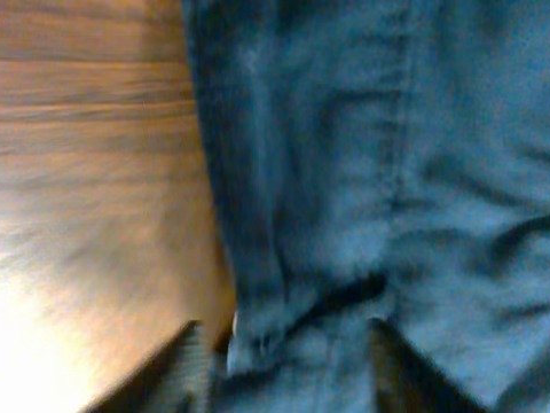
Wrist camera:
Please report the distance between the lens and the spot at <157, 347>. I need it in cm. Approx. 10.8 cm.
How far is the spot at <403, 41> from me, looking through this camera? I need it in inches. Approx. 3.1 in.
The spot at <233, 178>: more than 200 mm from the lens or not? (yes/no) No.
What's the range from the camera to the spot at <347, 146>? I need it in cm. Approx. 8.9 cm.
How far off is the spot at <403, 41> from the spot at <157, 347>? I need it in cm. Approx. 10.2 cm.
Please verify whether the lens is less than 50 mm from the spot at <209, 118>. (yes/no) No.
